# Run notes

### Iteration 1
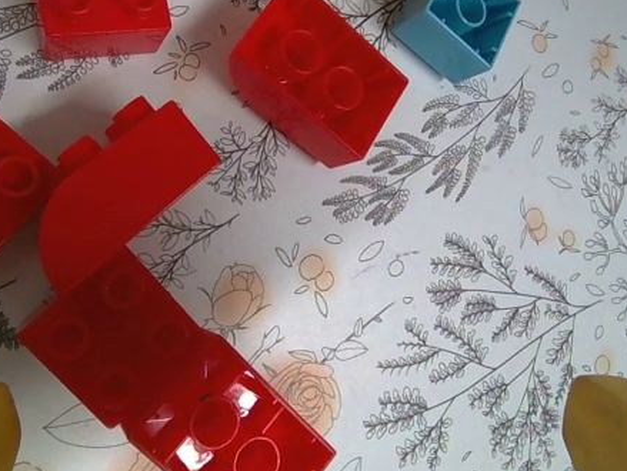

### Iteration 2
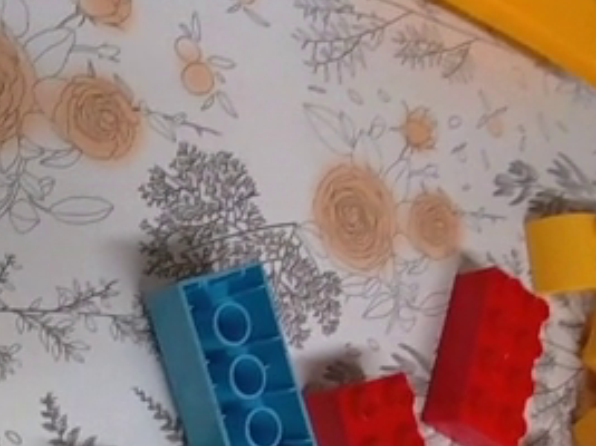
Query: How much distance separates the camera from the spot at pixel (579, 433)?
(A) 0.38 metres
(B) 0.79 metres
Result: (A)
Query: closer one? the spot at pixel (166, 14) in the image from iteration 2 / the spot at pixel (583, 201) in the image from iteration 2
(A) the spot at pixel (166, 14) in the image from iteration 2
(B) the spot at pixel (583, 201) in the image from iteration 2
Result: (A)
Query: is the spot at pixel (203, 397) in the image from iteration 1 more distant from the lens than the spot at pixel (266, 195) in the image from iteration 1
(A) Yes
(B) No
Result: (B)
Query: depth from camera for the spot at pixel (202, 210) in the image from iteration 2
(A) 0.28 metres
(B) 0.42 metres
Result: (A)
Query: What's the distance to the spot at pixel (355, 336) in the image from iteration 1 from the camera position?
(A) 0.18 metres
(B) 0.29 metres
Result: (A)
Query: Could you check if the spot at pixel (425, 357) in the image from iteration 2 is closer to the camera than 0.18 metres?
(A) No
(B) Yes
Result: (A)
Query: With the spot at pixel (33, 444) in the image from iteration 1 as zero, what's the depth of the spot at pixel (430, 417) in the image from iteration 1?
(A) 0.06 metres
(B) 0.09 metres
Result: (A)
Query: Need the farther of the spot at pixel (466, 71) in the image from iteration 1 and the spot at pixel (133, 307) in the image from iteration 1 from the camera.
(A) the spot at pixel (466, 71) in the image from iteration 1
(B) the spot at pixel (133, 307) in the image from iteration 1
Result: (A)
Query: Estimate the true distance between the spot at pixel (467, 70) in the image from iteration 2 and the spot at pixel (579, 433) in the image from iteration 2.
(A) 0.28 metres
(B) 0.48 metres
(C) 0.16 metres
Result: (C)
